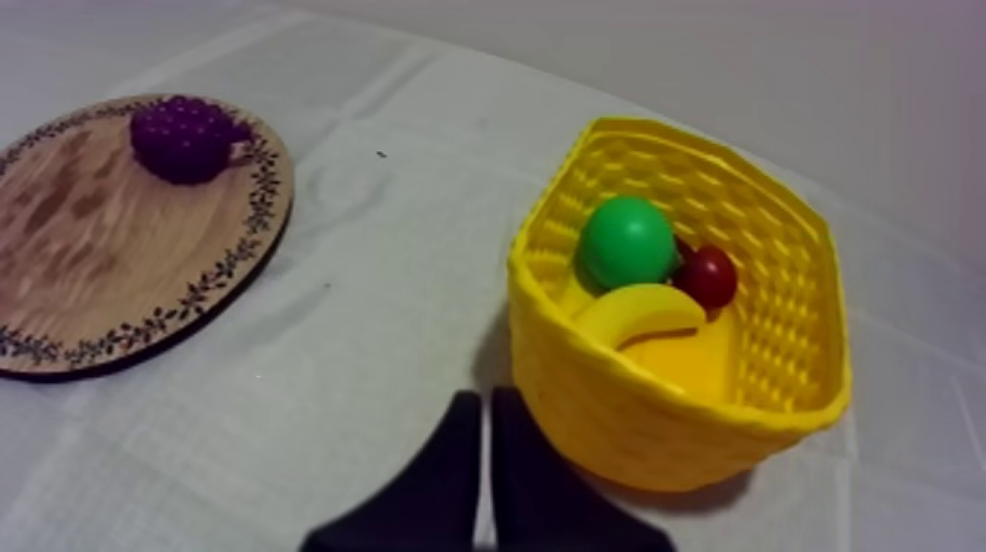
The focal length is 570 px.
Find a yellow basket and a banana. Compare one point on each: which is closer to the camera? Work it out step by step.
Yellow basket: at (690, 427), depth: about 21.3 cm
Banana: at (638, 314), depth: about 34.2 cm
Compare the depths: 21.3 < 34.2
Closer to the camera: yellow basket
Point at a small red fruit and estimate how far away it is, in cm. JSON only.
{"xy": [707, 276], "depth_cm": 37.1}
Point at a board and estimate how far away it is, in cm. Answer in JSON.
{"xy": [87, 250], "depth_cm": 30.9}
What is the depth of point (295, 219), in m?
0.373
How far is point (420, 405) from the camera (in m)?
0.298
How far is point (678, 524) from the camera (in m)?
0.278
